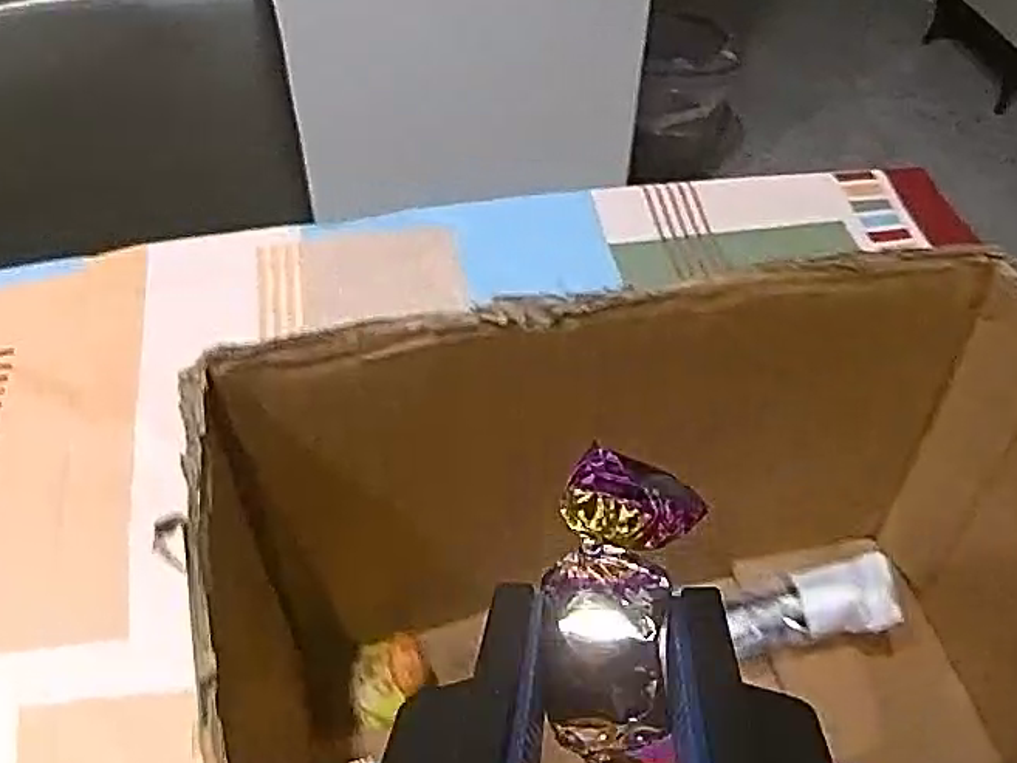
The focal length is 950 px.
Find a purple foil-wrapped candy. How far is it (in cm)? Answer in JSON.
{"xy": [619, 499], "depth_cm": 11.9}
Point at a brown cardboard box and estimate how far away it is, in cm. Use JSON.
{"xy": [904, 401], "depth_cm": 29.8}
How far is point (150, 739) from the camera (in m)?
0.284
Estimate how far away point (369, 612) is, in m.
0.295
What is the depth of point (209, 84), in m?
0.472
